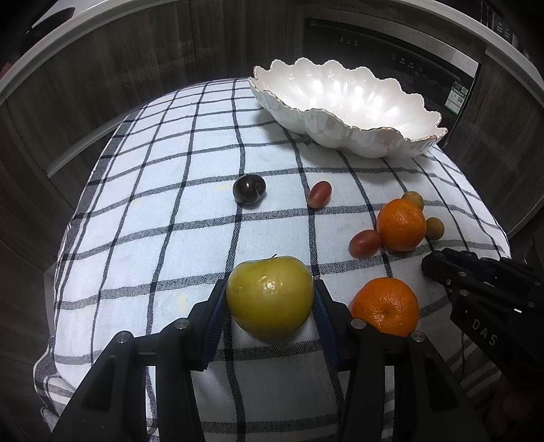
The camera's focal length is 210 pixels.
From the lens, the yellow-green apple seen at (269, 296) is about 9 cm away.
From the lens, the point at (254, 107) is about 30 cm away.
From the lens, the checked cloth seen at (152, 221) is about 17 cm away.
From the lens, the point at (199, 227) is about 17 cm away.
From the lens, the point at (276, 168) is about 21 cm away.
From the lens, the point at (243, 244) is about 16 cm away.
